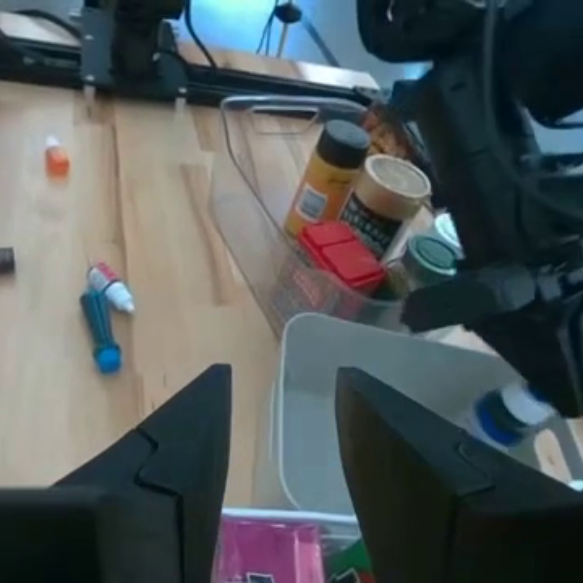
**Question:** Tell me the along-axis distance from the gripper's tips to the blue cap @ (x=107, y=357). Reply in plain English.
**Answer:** 228 millimetres in the pointing direction.

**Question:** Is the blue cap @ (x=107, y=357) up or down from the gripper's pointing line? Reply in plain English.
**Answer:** The gripper should go down.

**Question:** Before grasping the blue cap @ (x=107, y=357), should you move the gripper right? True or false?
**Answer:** false

